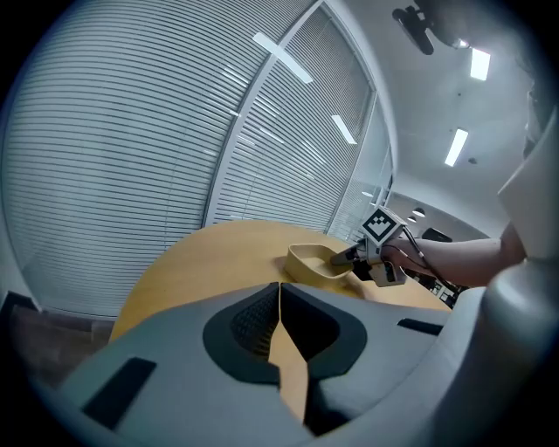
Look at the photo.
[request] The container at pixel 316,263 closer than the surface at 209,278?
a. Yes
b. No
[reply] b
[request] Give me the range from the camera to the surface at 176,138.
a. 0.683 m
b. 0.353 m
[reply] b
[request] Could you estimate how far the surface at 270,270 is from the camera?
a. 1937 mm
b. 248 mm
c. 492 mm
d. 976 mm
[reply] b
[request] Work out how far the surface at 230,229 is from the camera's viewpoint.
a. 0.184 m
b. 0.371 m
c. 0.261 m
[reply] b
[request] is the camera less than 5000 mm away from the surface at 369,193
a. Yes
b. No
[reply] a
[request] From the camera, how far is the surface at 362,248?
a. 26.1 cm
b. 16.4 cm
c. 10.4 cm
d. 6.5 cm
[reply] a
